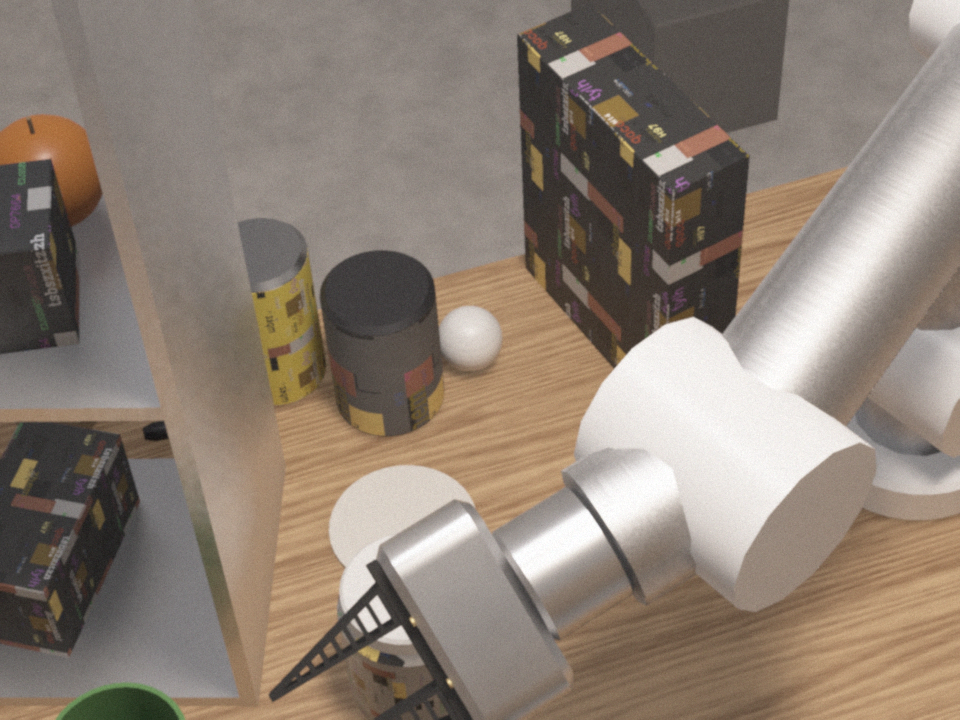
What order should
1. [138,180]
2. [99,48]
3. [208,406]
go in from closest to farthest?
[99,48] → [138,180] → [208,406]

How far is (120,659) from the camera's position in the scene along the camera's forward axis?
1158mm

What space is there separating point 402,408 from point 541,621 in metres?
0.37

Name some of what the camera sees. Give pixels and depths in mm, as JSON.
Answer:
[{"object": "can", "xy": [383, 342], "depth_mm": 1197}]

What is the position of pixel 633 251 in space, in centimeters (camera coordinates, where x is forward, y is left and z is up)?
(119.1, -9.6, 6.8)

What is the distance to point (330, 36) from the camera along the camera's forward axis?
2885 mm

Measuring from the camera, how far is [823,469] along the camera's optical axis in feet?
2.87

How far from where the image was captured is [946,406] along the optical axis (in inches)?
43.98

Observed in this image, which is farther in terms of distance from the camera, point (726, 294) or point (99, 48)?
point (726, 294)

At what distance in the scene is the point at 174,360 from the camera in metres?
0.91

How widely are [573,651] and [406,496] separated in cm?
15.7

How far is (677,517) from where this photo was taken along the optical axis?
2.920 feet

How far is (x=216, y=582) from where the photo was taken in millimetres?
1044

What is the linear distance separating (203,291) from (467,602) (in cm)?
22.3

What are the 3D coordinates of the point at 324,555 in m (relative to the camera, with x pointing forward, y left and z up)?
(1.214, 0.099, -0.124)

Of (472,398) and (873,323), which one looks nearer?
(873,323)

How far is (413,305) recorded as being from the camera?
1.20 m

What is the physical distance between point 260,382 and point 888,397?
0.38 meters
